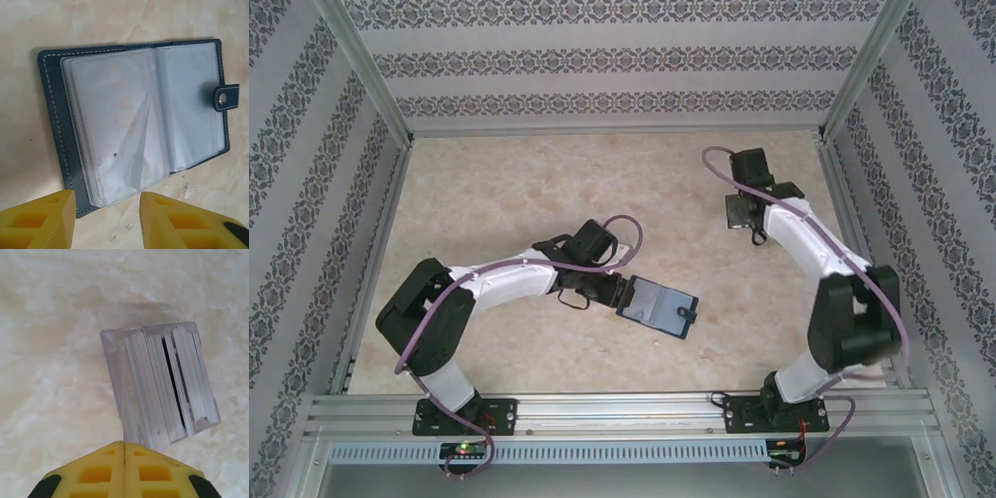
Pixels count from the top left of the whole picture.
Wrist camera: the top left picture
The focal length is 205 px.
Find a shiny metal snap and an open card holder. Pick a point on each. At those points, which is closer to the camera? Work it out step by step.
Shiny metal snap: pixel (223, 98), depth ~ 16.6 cm
Open card holder: pixel (55, 130), depth ~ 12.3 cm
Compare the depths: 12.3 < 16.6
Closer: open card holder
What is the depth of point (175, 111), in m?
0.156
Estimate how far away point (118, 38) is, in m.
0.140
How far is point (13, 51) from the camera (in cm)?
11.3
